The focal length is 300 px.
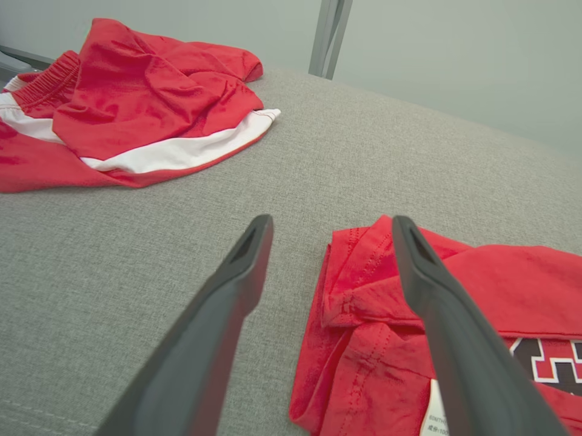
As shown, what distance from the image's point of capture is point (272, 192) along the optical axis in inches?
9.41

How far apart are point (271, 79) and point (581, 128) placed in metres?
0.778

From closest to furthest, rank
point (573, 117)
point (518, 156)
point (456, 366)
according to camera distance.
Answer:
point (456, 366), point (518, 156), point (573, 117)

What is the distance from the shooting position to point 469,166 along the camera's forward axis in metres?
0.302

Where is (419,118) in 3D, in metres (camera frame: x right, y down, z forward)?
(0.170, -0.132, 0.374)

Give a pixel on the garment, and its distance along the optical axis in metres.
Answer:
(541, 290), 0.188 metres

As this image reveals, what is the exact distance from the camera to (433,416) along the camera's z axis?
157 mm

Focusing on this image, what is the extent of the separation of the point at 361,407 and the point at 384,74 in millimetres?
709

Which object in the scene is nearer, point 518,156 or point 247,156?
point 247,156

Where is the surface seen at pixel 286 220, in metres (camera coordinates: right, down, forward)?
(-0.003, 0.001, 0.225)

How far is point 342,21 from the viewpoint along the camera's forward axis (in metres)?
0.622

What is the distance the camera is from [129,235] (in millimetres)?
209

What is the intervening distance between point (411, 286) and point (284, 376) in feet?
0.403

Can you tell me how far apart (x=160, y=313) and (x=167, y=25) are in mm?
752

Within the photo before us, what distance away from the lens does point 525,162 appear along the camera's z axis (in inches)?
13.53

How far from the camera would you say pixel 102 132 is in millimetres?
247

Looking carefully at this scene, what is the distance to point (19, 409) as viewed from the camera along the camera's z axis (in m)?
0.163

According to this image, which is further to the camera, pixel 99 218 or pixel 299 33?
pixel 299 33
